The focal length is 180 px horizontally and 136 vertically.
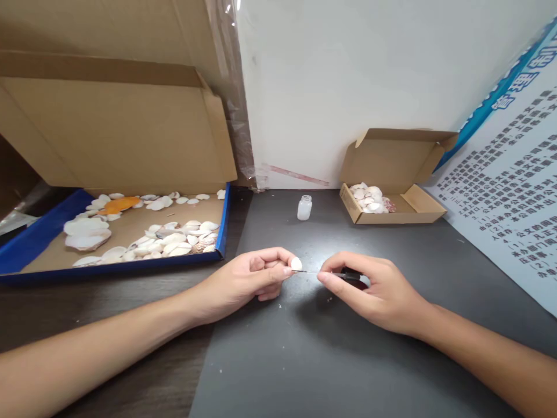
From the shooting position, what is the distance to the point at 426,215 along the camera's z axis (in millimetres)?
329

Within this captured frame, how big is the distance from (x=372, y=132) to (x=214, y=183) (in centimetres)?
32.6

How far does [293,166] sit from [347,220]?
18.4 cm

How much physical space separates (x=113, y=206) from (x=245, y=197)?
0.772 ft

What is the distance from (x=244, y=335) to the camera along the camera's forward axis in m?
0.206

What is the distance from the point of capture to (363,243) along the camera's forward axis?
30.5 cm

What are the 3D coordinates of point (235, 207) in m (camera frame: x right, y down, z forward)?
(-0.086, -0.005, 0.387)

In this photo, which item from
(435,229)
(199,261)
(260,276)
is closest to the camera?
(260,276)

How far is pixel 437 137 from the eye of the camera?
291 mm

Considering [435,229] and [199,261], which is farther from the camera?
[435,229]

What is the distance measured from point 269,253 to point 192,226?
0.177 meters

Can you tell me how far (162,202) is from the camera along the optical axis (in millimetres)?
381

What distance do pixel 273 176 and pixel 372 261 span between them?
11.68 inches

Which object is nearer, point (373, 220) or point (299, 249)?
point (299, 249)

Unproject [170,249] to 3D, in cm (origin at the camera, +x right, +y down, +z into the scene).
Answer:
(-14.5, 7.3, 26.8)

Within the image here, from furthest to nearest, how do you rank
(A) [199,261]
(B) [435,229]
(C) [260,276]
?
(B) [435,229], (A) [199,261], (C) [260,276]

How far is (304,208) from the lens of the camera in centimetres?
32.6

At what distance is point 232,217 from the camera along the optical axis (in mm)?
360

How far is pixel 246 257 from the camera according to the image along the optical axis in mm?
214

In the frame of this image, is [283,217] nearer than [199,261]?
No

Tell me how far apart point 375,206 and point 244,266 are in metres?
0.244

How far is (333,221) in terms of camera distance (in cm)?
35.0

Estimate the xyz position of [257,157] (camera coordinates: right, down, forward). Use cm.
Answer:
(-4.0, -13.4, 36.2)
